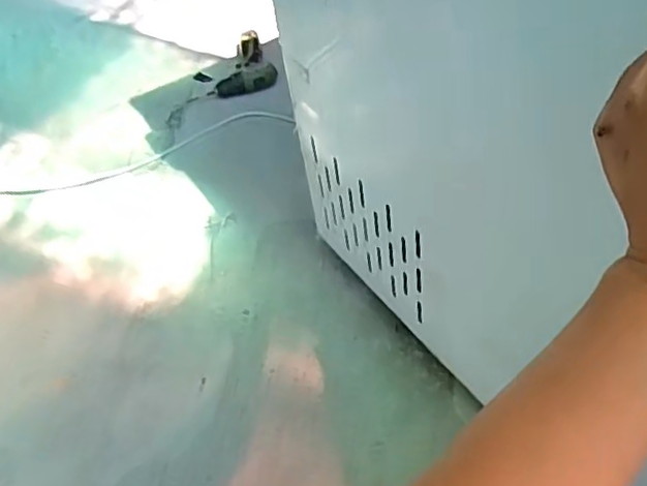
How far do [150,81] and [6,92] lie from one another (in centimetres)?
32.7

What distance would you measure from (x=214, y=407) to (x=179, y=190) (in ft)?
1.54

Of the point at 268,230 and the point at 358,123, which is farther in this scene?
the point at 268,230

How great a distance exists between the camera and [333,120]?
2.687 feet

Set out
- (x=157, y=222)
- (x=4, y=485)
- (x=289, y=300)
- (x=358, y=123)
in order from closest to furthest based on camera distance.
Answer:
(x=358, y=123) < (x=4, y=485) < (x=289, y=300) < (x=157, y=222)

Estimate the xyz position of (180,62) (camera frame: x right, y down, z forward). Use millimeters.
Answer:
(-332, -418, 1513)

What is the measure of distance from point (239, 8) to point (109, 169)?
1.925 feet

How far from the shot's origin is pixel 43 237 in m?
1.20

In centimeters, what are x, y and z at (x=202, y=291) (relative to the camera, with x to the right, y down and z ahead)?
(-20.6, 8.1, 110.5)

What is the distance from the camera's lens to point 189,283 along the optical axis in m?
1.12

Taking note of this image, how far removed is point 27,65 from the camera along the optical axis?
1.54 metres

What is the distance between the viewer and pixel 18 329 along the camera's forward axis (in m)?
1.06

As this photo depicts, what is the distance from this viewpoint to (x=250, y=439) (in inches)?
36.62

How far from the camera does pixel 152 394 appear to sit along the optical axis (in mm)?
992

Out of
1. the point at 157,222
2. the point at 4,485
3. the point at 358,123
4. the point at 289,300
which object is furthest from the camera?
the point at 157,222

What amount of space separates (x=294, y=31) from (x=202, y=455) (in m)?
0.59

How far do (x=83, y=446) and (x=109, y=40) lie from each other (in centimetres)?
102.1

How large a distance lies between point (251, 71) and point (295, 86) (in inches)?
25.28

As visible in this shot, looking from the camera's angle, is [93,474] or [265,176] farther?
[265,176]

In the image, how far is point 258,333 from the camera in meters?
1.03

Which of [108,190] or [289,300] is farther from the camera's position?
[108,190]

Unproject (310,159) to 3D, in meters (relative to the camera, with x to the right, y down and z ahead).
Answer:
(-0.018, -0.118, 0.923)

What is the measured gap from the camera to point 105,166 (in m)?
1.31
